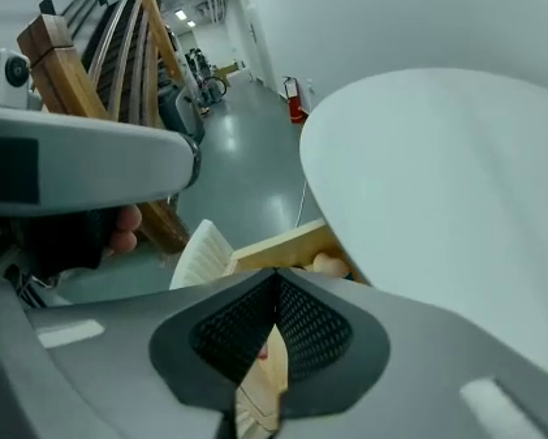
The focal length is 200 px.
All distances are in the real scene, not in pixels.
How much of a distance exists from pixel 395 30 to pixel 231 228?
4.239 ft

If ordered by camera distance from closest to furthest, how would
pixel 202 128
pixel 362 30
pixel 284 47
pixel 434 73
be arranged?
pixel 434 73 < pixel 362 30 < pixel 284 47 < pixel 202 128

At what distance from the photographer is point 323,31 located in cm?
79.0

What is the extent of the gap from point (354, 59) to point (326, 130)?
0.899 meters

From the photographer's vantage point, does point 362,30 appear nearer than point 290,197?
Yes

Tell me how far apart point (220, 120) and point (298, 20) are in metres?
1.722

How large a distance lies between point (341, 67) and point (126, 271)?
1.891 metres

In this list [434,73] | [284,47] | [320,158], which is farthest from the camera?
[284,47]

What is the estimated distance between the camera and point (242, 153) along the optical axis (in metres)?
1.721

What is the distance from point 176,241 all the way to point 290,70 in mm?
1790

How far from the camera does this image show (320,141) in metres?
0.188

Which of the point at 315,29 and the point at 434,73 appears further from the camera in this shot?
the point at 315,29

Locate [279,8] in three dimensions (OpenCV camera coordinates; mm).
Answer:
(31, -1766, 1078)

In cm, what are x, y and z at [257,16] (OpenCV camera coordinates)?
(-23.9, -247.9, 163.3)

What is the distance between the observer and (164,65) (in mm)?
1811

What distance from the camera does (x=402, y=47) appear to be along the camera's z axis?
44.0 centimetres

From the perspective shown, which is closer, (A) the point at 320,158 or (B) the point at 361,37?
(A) the point at 320,158

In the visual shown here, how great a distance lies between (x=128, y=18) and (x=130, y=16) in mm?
43

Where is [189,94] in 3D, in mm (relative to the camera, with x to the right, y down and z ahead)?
(-1003, -1396, 1869)

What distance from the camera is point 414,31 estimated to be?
1.182 feet

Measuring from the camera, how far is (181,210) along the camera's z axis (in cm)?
145.2

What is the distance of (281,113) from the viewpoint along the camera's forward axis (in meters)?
2.038

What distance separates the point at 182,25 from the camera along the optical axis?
8.508ft
